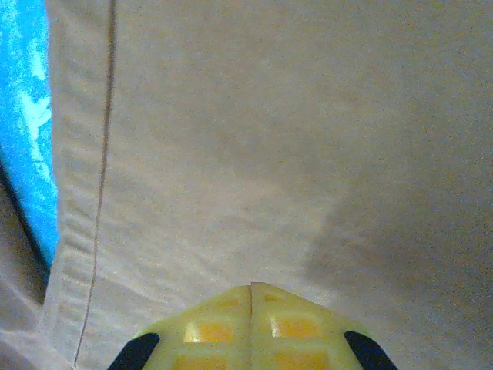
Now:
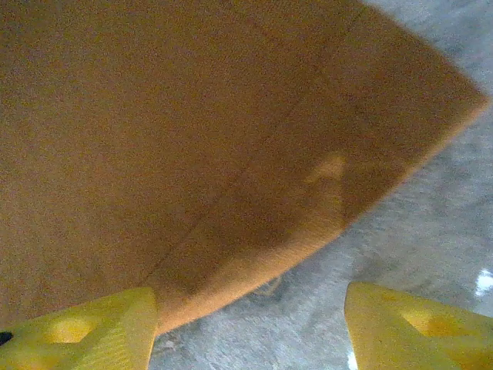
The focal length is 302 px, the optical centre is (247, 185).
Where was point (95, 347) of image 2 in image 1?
on the gripper
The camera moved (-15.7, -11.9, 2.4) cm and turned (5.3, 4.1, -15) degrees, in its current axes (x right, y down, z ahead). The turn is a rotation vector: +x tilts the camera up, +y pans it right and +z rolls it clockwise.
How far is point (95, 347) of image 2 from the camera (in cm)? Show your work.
In image 1: it moves with the camera, so can't triangulate
Depth ≈ 6.0 cm
